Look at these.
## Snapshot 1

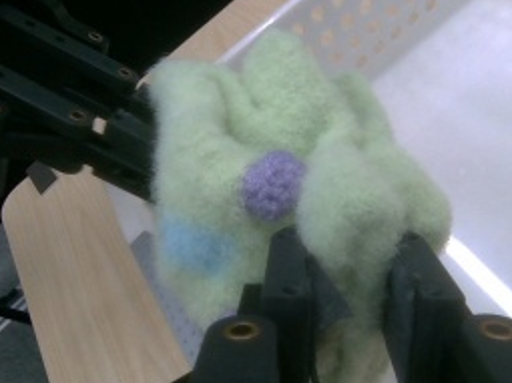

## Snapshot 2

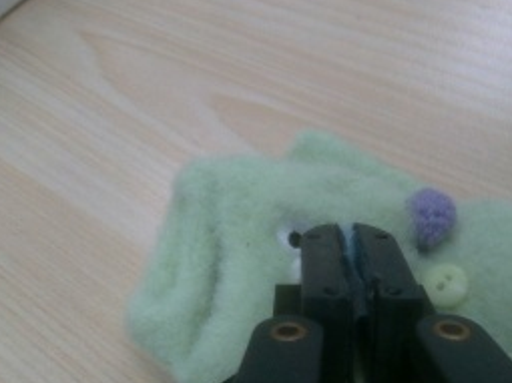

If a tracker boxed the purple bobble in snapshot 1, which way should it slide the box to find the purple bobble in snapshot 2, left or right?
right
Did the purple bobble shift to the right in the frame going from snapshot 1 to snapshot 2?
yes
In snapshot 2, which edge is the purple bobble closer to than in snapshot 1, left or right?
right
